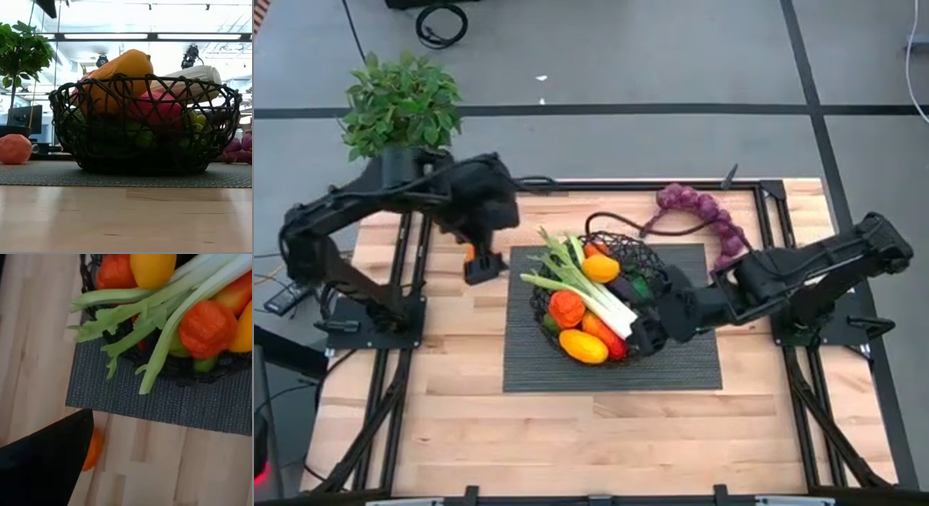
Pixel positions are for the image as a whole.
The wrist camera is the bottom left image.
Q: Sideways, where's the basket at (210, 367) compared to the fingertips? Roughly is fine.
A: 7 cm to the right
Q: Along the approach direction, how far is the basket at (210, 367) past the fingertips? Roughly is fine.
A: 22 cm
